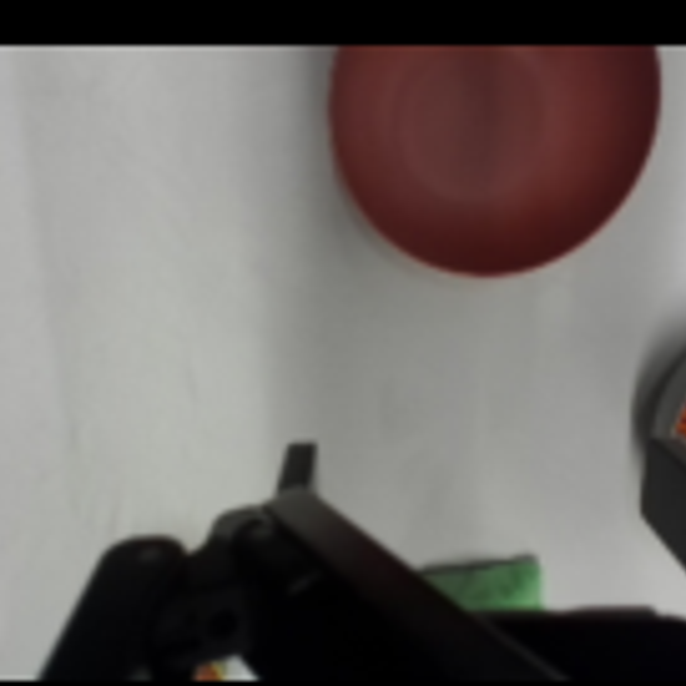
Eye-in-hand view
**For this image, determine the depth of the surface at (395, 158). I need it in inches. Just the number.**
14.9

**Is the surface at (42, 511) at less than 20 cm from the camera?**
no

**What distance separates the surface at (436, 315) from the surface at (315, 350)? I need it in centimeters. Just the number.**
8.4

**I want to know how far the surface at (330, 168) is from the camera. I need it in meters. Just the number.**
0.387

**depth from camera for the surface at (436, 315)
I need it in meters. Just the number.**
0.407

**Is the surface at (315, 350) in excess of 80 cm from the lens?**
no

